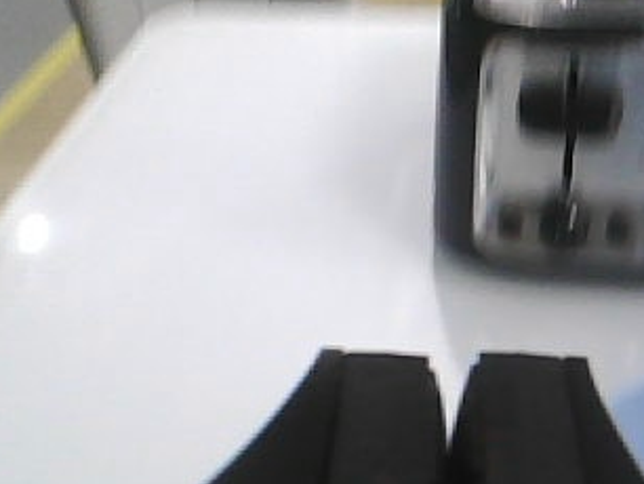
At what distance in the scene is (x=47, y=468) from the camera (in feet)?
1.723

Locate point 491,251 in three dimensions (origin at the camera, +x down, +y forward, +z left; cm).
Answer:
(0.6, 58.3, -9.6)

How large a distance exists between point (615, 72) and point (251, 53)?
0.438m

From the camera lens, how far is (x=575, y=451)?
0.093 meters

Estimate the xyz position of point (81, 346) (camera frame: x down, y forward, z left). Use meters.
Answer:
(0.057, 0.596, 0.131)

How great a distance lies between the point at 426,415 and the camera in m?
0.101

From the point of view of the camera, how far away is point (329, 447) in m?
0.096

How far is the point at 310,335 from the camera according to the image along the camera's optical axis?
583 millimetres

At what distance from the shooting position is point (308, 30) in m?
0.917

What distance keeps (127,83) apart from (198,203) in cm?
19.7

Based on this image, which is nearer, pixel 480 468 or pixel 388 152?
pixel 480 468

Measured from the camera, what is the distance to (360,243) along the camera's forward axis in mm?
650

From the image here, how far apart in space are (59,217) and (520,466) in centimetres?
63.5

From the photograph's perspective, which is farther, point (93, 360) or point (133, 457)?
point (93, 360)

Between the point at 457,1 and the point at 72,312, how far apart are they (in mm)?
284

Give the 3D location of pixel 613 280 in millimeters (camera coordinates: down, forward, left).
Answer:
(23, 588, -169)

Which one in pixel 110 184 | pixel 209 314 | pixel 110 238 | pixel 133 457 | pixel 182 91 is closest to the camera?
pixel 133 457

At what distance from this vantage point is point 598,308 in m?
0.575

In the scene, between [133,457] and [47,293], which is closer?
[133,457]

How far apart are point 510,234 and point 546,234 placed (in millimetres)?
20

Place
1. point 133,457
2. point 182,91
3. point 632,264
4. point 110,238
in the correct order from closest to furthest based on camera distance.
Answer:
point 133,457 < point 632,264 < point 110,238 < point 182,91

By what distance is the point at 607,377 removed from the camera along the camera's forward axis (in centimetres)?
53.0

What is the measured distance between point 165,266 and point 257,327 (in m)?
0.087
